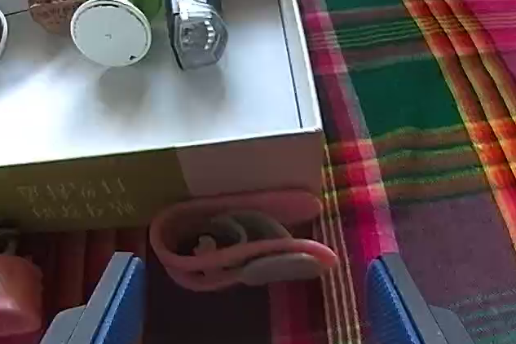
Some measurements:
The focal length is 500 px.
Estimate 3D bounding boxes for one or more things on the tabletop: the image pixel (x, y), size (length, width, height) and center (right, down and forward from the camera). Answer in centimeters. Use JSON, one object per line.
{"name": "pink strap", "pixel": [222, 268], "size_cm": [4.8, 2.3, 1.6], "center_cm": [-0.4, 2.0, 14.0]}

